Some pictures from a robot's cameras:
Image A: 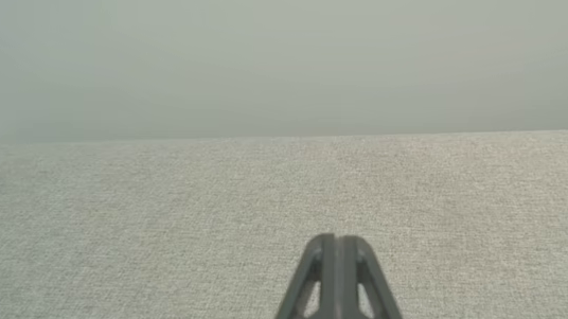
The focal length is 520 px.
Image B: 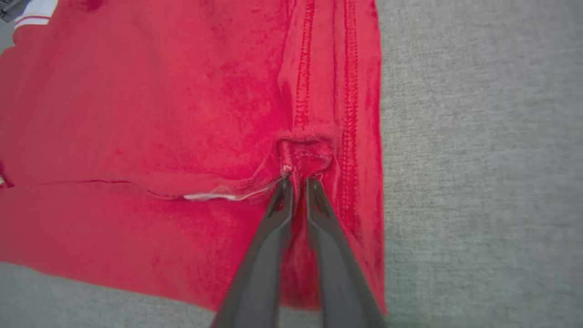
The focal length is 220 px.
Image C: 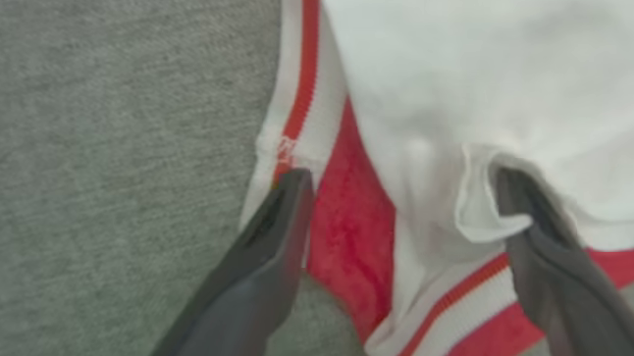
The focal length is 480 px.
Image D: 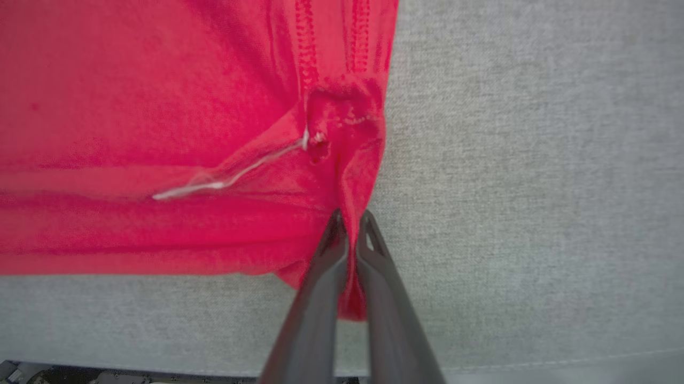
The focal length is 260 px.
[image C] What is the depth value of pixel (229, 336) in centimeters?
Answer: Approx. 7.2 cm
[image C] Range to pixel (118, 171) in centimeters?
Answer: Approx. 10.5 cm
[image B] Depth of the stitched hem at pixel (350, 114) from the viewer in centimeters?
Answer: Approx. 10.6 cm
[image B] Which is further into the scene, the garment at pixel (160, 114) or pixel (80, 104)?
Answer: Pixel (80, 104)
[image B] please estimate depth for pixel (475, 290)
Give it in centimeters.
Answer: Approx. 8.2 cm
